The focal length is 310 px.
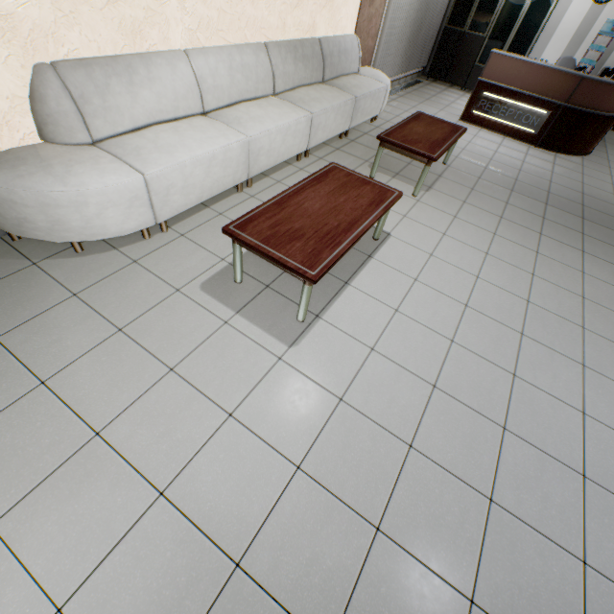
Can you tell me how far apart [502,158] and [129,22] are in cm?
576

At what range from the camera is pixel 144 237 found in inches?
107

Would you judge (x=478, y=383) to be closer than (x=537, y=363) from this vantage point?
Yes

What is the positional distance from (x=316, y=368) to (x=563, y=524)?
165 centimetres

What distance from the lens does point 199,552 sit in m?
1.43

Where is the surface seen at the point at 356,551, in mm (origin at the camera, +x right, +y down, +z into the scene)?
(244, 1204, 1514)

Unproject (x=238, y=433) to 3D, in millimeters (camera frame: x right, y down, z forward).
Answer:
(-401, 737, 1794)

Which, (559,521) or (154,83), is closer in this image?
(559,521)

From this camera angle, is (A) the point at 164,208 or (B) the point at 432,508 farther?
(A) the point at 164,208

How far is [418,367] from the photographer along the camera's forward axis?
7.48 feet

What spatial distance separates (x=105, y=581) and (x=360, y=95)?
577 cm

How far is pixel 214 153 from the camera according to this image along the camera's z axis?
2.82 m

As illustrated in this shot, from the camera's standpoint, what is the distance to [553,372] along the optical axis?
244 cm

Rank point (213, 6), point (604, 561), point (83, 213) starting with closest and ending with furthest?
point (604, 561), point (83, 213), point (213, 6)

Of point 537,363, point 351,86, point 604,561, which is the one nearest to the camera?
point 604,561

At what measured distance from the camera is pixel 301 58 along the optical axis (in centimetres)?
414

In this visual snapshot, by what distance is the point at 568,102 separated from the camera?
5570 mm

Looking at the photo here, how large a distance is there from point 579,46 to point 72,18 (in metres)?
10.4

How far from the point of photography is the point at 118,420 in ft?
5.72

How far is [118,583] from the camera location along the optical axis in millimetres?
1320

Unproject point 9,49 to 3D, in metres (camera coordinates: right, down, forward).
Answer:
(-2.00, -1.73, 2.06)

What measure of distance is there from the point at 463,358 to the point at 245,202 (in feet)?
8.65

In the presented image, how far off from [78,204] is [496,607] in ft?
11.1
